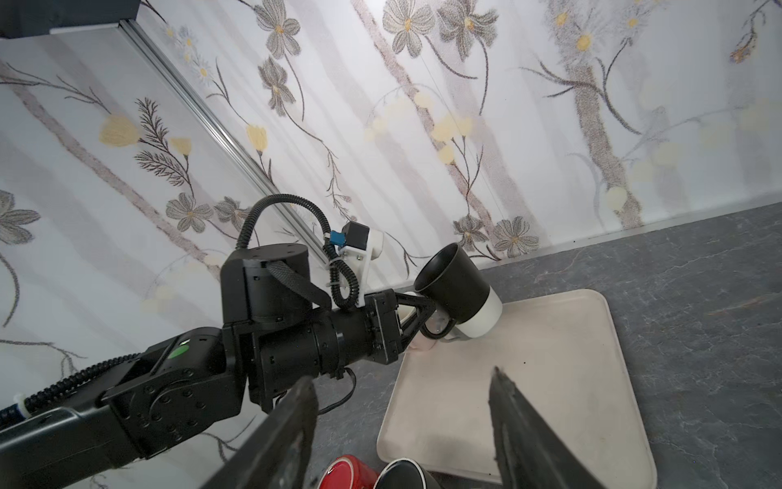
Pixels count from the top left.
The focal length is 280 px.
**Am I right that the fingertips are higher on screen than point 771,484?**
Yes.

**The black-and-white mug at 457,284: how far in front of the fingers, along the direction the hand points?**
Still 227 millimetres.

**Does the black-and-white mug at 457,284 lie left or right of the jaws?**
Right, as far as I can tell.

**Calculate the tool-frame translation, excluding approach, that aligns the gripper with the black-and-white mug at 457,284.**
The gripper should go 73 millimetres right and 117 millimetres down.

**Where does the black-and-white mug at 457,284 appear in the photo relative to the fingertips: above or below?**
The black-and-white mug at 457,284 appears above the fingertips in the photo.

